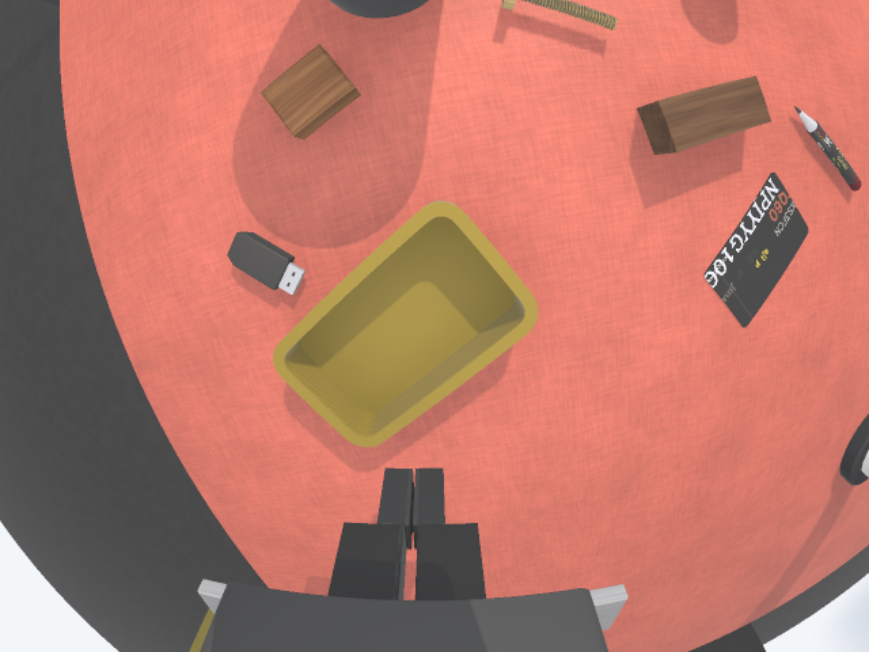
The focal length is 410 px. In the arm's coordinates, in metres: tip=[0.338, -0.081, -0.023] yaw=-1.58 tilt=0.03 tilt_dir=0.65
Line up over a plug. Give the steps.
Plug: at (265, 262)
Going straight down, the gripper lands at: (421, 406)
Error right in the picture ≈ -0.075 m
Error up in the picture ≈ 0.084 m
Picture right, in the arm's axes = (cos(yaw), sin(yaw)) = (cos(-1.58), sin(-1.58)) = (-0.009, -1.000)
Picture up, in the arm's axes = (-sin(yaw), cos(yaw)) = (1.000, -0.009)
Move = error right · picture right + error up · picture up = -0.075 · (-0.009, -1.000) + 0.084 · (1.000, -0.009) = (0.085, 0.074) m
New position = tip + move = (0.338, -0.081) + (0.085, 0.074) = (0.423, -0.007) m
Distance to move = √(0.085² + 0.074²) = 0.113 m
Already lined up (within 0.02 m)? 0.113 ≥ 0.02, so no
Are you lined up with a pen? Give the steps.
Pen: at (830, 151)
Going straight down, the gripper lands at: (421, 406)
Error right in the picture ≈ 0.265 m
Error up in the picture ≈ 0.166 m
Picture right, in the arm's axes = (cos(yaw), sin(yaw)) = (cos(-1.58), sin(-1.58)) = (-0.009, -1.000)
Picture up, in the arm's axes = (-sin(yaw), cos(yaw)) = (1.000, -0.009)
Move = error right · picture right + error up · picture up = 0.265 · (-0.009, -1.000) + 0.166 · (1.000, -0.009) = (0.164, -0.266) m
New position = tip + move = (0.338, -0.081) + (0.164, -0.266) = (0.502, -0.347) m
Distance to move = √(0.164² + (-0.266)²) = 0.312 m
Lined up (within 0.02 m)? 0.312 ≥ 0.02, so no
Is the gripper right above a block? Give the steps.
Block: at (310, 93)
Going straight down, the gripper lands at: (421, 406)
Error right in the picture ≈ -0.045 m
Error up in the picture ≈ 0.163 m
Picture right, in the arm's axes = (cos(yaw), sin(yaw)) = (cos(-1.58), sin(-1.58)) = (-0.009, -1.000)
Picture up, in the arm's axes = (-sin(yaw), cos(yaw)) = (1.000, -0.009)
Move = error right · picture right + error up · picture up = -0.045 · (-0.009, -1.000) + 0.163 · (1.000, -0.009) = (0.163, 0.044) m
New position = tip + move = (0.338, -0.081) + (0.163, 0.044) = (0.501, -0.037) m
Distance to move = √(0.163² + 0.044²) = 0.169 m
Lined up (within 0.02 m)? 0.169 ≥ 0.02, so no
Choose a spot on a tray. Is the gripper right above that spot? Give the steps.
Tray: at (406, 326)
Going straight down, the gripper lands at: (421, 406)
Error right in the picture ≈ -0.006 m
Error up in the picture ≈ 0.048 m
Picture right, in the arm's axes = (cos(yaw), sin(yaw)) = (cos(-1.58), sin(-1.58)) = (-0.009, -1.000)
Picture up, in the arm's axes = (-sin(yaw), cos(yaw)) = (1.000, -0.009)
Move = error right · picture right + error up · picture up = -0.006 · (-0.009, -1.000) + 0.048 · (1.000, -0.009) = (0.048, 0.006) m
New position = tip + move = (0.338, -0.081) + (0.048, 0.006) = (0.386, -0.075) m
Distance to move = √(0.048² + 0.006²) = 0.048 m
Lined up (within 0.02 m)? 0.048 ≥ 0.02, so no
